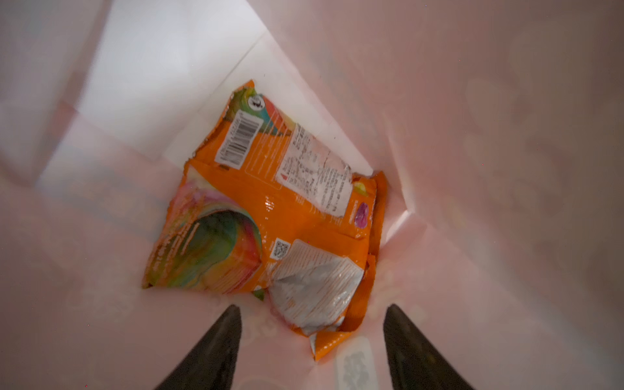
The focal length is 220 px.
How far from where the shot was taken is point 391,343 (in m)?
0.09

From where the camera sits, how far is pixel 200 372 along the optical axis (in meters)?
0.06

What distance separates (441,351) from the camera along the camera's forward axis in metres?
0.17

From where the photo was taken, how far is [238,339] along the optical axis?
0.09 meters

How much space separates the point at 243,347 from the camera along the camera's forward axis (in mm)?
159

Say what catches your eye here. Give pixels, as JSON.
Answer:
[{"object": "orange snack packet", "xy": [270, 216]}]

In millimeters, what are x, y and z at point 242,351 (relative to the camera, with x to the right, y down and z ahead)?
(-49, 108, 157)

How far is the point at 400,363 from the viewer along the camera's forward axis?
8.1cm

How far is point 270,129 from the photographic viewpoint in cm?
14.2

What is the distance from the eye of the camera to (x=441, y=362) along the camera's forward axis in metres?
0.06

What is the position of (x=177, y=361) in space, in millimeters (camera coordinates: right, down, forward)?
(-82, 98, 134)
